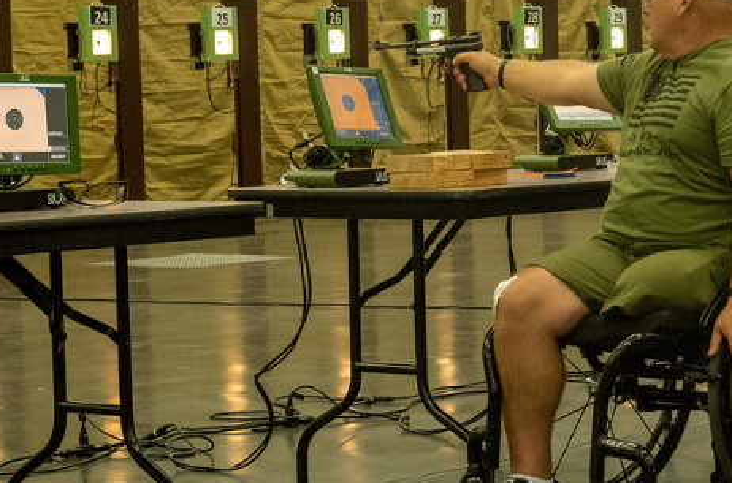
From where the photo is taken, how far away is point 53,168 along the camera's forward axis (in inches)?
304

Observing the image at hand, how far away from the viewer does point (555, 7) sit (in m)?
22.1

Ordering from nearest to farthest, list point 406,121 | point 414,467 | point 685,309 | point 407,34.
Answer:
point 685,309 < point 414,467 < point 407,34 < point 406,121

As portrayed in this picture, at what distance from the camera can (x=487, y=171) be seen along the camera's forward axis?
25.3ft

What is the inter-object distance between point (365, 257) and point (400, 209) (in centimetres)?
1109

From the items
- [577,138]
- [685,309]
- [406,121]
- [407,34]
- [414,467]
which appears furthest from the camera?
[406,121]

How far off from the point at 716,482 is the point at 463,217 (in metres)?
0.92

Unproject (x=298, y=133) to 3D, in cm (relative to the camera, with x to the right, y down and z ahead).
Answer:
(-54, -87, 2387)

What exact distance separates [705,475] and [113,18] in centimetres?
1210

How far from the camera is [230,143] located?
76.6ft

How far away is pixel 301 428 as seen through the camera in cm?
911

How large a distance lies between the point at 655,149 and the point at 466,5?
18849 mm

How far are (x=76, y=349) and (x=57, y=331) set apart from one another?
5.59 m

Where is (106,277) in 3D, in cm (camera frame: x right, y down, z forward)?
(-150, 21, 1709)

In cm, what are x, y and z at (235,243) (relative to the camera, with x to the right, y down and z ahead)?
(-93, 1, 2095)

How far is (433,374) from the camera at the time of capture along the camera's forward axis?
1084 cm

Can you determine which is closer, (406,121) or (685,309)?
(685,309)

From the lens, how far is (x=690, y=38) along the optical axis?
6.49 metres

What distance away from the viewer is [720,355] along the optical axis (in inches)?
237

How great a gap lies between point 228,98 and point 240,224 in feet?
54.3

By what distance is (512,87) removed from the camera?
7370mm

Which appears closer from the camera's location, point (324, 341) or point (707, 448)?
point (707, 448)

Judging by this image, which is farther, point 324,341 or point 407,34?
point 407,34
